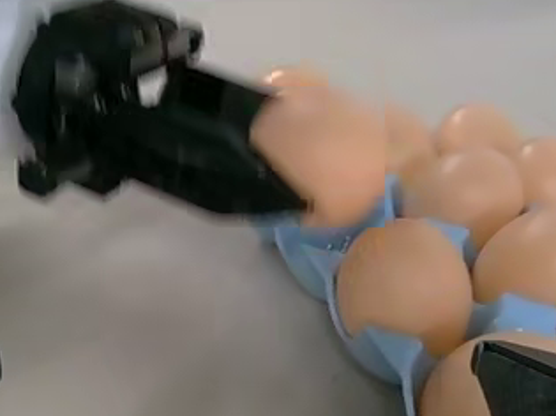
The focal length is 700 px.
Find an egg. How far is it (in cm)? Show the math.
Position in the image: (401, 275)
Edge pixels: (341, 266), (469, 297)
Size in the image = √((469 − 341)² + (297 − 266)²) = 132 px
Physical size ≈ 4.0 cm
Depth = focal length × physical size / size in the image = 700 × 4.0 / 132 = 21.2 cm
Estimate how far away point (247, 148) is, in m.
0.21
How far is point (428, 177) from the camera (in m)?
0.27
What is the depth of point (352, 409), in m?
0.22
